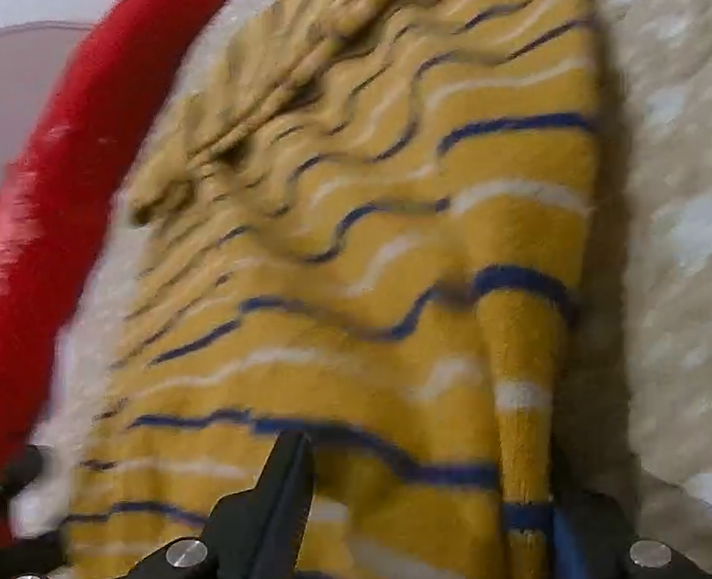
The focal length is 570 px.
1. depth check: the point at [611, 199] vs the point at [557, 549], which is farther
The point at [611, 199] is deeper.
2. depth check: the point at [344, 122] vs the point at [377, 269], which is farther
The point at [344, 122] is deeper.
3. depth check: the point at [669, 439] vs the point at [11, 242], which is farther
The point at [11, 242] is deeper.
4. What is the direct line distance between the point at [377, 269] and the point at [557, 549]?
Roughly 9.1cm in a straight line.
